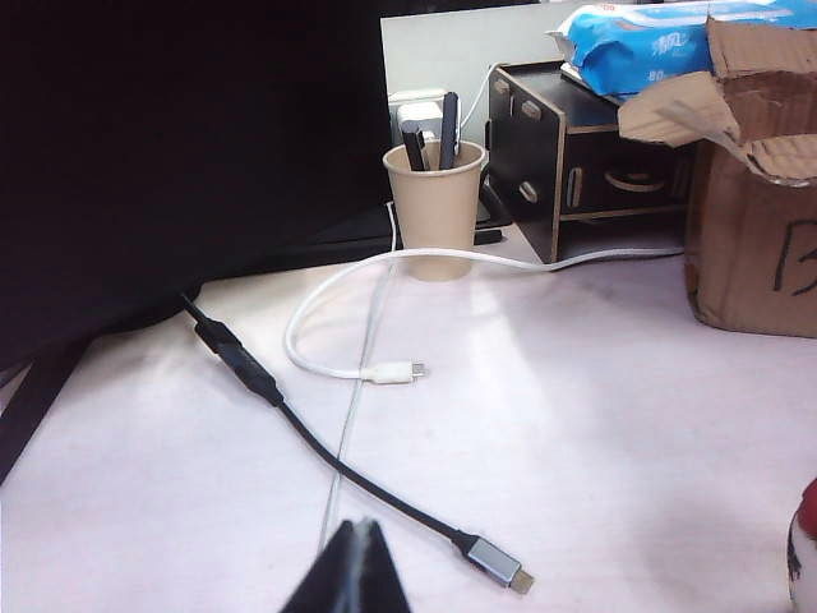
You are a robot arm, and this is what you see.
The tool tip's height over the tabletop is 147 mm.
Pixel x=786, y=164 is 128 mm above the tabletop.
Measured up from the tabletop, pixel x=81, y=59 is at 191 mm.
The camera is 228 mm above the tabletop.
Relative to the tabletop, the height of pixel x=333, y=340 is 0 mm.
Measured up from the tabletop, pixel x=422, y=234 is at 41 mm.
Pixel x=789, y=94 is 126 mm above the tabletop.
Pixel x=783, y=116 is 111 mm above the tabletop.
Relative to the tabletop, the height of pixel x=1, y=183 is 143 mm.
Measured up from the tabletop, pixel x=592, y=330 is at 0 mm.
